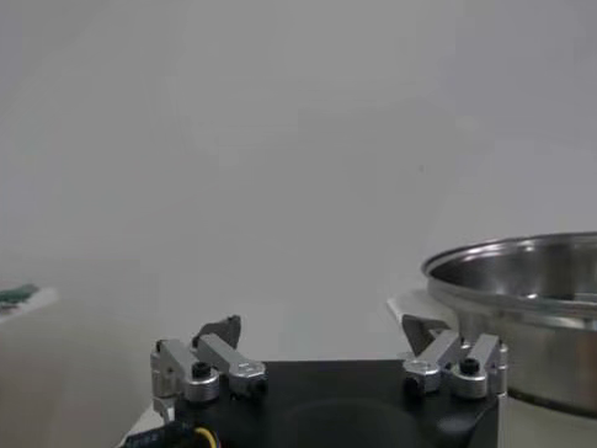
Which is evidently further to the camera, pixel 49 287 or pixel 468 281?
pixel 49 287

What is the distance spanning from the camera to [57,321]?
664 millimetres

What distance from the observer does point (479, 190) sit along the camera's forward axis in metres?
0.639

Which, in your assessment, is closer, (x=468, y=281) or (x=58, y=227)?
(x=468, y=281)

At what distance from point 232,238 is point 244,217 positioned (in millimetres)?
39

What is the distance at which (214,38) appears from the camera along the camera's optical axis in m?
0.623

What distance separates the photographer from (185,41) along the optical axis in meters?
0.623

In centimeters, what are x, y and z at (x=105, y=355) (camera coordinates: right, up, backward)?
(-32.2, -21.8, -67.1)

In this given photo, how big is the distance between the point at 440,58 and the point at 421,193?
210 millimetres

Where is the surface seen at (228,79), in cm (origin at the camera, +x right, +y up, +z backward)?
(-10.9, 22.4, -62.9)

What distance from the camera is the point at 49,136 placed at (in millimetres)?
637

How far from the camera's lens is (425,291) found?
1.230ft

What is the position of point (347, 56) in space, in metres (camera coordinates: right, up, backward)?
(0.076, 0.259, -0.625)

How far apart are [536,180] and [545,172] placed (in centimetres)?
1.9

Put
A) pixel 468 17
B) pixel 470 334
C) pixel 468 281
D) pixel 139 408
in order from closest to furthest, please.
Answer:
pixel 470 334 < pixel 468 281 < pixel 468 17 < pixel 139 408

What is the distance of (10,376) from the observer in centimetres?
67.0

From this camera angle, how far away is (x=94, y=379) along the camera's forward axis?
2.213ft

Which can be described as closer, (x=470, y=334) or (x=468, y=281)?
(x=470, y=334)

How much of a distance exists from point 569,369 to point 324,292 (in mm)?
432

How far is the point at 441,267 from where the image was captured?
41.8cm

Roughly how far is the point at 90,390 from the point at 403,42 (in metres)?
0.761

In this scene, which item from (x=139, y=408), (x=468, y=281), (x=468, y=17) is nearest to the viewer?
(x=468, y=281)

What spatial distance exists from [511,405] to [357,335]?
15.61 inches
